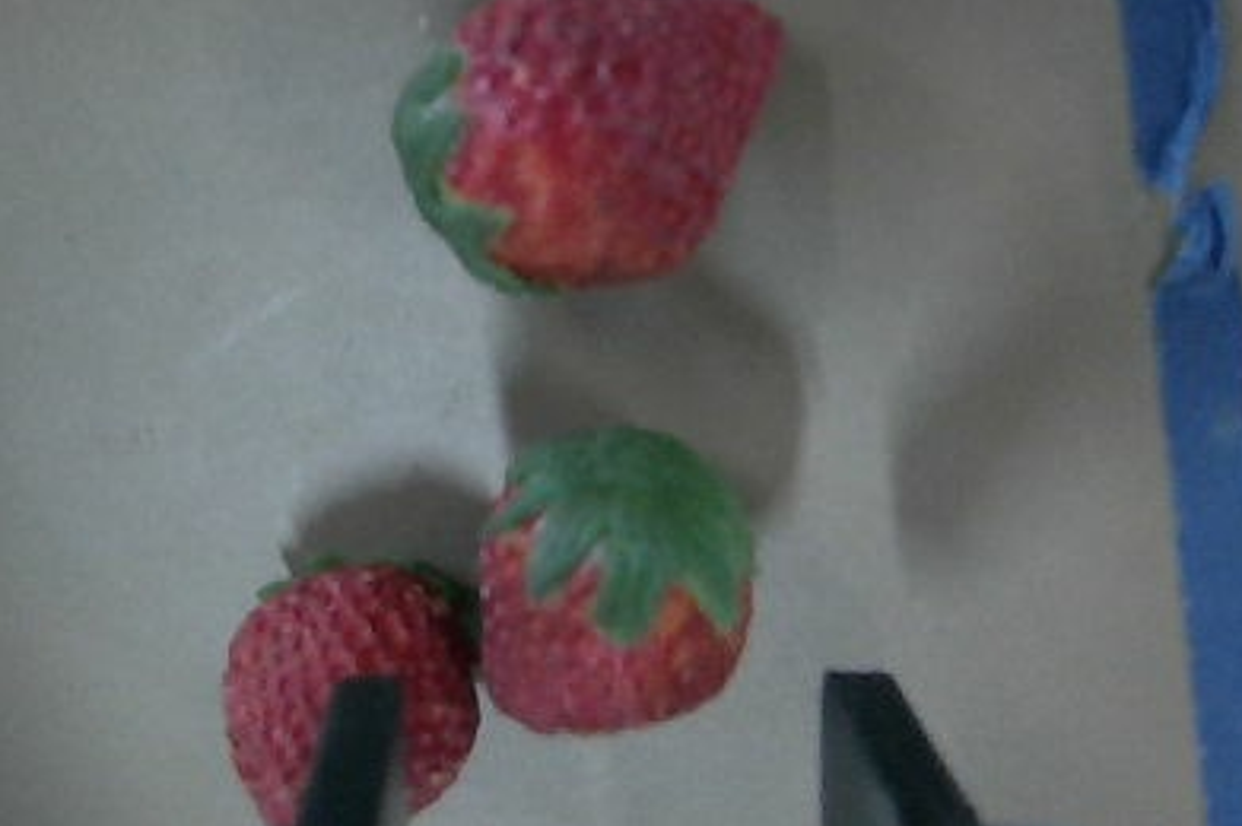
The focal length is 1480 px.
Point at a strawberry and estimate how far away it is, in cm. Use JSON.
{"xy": [570, 138], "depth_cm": 13.5}
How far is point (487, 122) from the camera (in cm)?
13.8
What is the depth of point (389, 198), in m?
0.169
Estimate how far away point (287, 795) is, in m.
0.164
